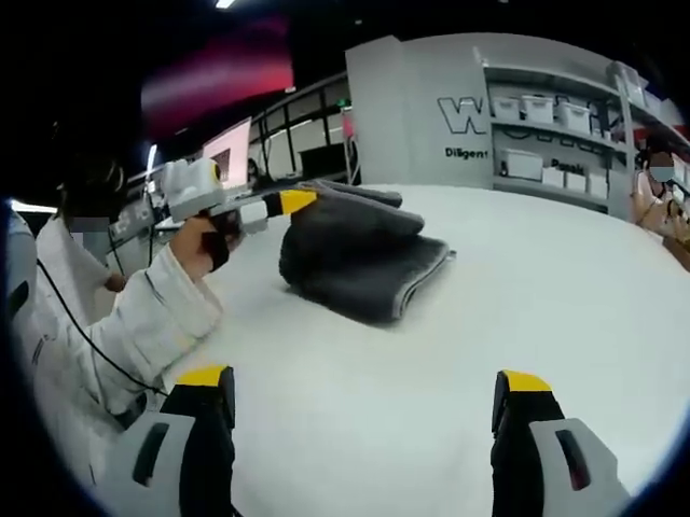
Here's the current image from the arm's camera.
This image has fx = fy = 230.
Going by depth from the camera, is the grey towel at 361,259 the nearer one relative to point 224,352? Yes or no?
no

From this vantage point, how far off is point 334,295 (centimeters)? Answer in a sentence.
From where the picture was taken, point 334,295 is about 27.4 cm away.

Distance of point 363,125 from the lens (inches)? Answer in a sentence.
The distance between the lens and point 363,125 is 99.7 in.

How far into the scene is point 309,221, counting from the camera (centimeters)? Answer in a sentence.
Seen from the camera, point 309,221 lies at a depth of 28.6 cm.

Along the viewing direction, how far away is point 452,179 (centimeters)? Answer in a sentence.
Looking through the camera, point 452,179 is about 241.9 cm away.

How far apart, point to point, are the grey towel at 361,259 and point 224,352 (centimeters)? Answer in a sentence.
As the crow flies, the grey towel at 361,259 to point 224,352 is 21.5 cm.

